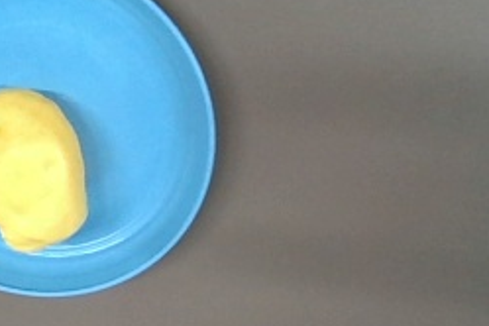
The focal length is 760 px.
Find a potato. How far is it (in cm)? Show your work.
Location: (26, 169)
Edge pixels: (16, 89), (41, 248)
Size in the image = sqrt((41 - 16)^2 + (248 - 89)^2) = 161 px
Real size ≈ 8.6 cm
Depth = focal length * real size / size in the image = 760 * 8.6 / 161 = 40.6 cm
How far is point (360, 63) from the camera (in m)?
0.423
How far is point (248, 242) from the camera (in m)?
0.468
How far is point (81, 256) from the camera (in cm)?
45.9
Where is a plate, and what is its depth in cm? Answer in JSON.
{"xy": [142, 89], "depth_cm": 42.2}
